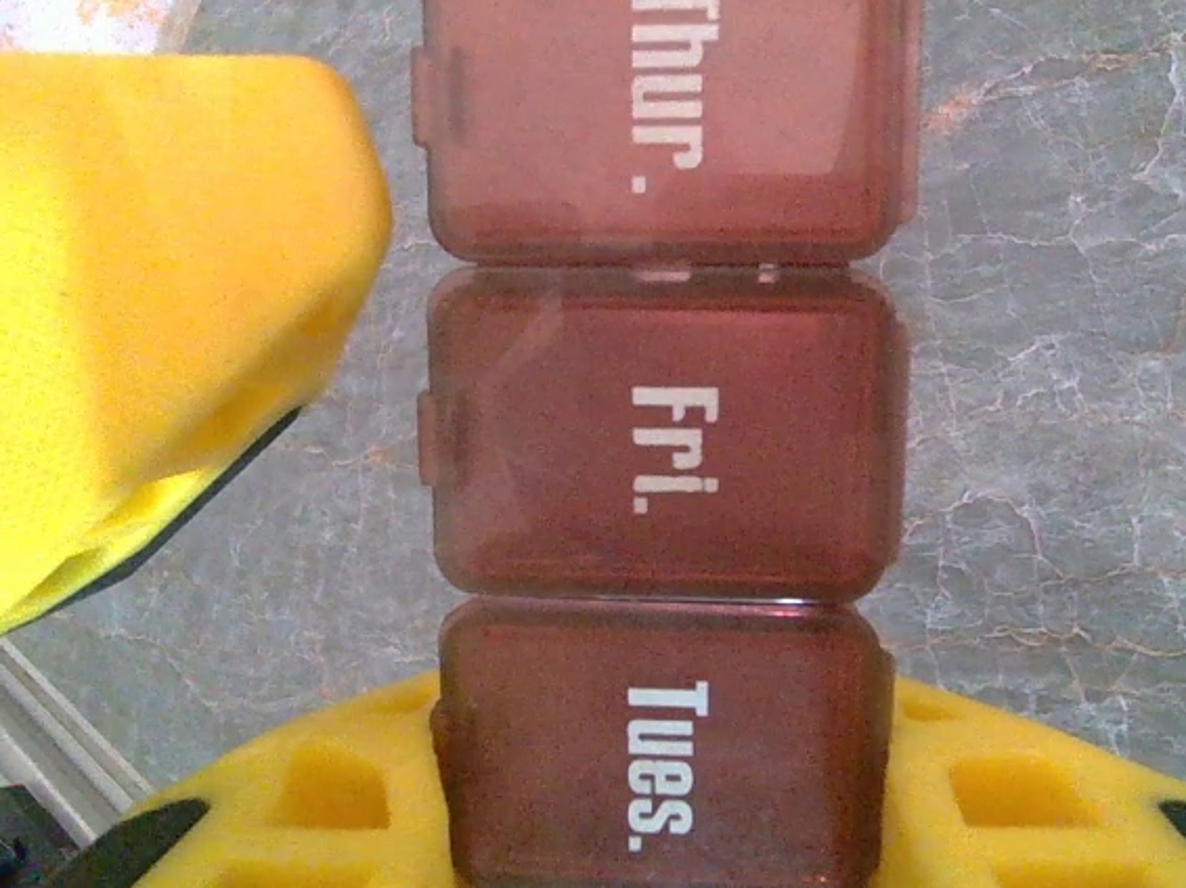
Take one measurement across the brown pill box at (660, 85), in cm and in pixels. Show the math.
Real size: about 4.0 cm
Endpoints: (413, 85), (916, 85)
Apparent size = 916 - 413 = 503 px
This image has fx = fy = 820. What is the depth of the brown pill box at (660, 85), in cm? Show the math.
Distance from the camera = focal length * real size / apparent size = 820 * 4.0 / 503 = 6.5 cm
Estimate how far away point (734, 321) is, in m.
0.066
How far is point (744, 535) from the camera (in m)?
0.068
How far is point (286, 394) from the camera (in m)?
0.081
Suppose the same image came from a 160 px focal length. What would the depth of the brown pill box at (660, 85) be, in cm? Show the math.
Distance from the camera = focal length * real size / apparent size = 160 * 4.0 / 503 = 1.3 cm
